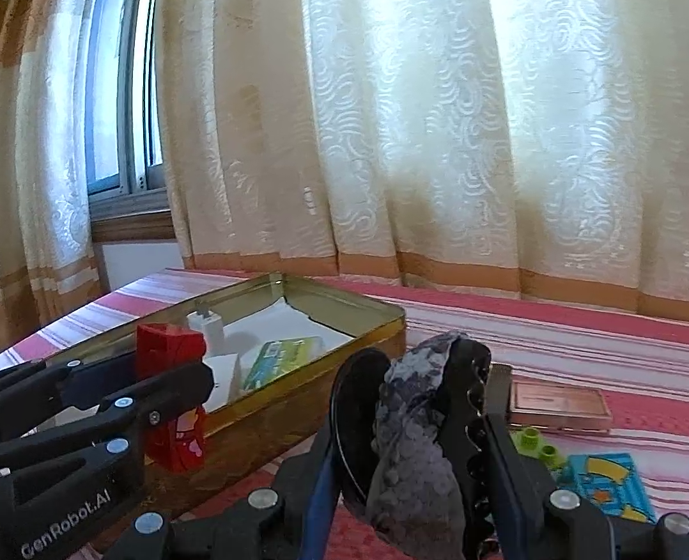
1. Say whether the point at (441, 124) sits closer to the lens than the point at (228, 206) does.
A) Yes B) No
A) Yes
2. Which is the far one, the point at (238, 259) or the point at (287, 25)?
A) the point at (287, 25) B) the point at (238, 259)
B) the point at (238, 259)
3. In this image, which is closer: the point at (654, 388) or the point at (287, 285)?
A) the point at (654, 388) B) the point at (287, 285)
A) the point at (654, 388)
